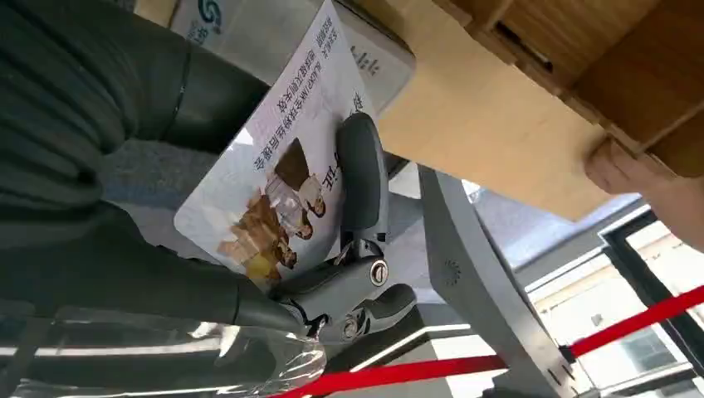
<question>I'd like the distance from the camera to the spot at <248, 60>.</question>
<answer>0.171 metres</answer>
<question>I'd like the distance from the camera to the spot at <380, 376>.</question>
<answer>0.823 metres</answer>
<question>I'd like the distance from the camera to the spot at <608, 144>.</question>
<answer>0.390 metres</answer>
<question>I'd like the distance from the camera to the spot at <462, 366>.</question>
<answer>1.002 metres</answer>
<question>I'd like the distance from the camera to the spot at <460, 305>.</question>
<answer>1.158 metres</answer>
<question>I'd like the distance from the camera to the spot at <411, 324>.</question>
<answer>2.972 metres</answer>
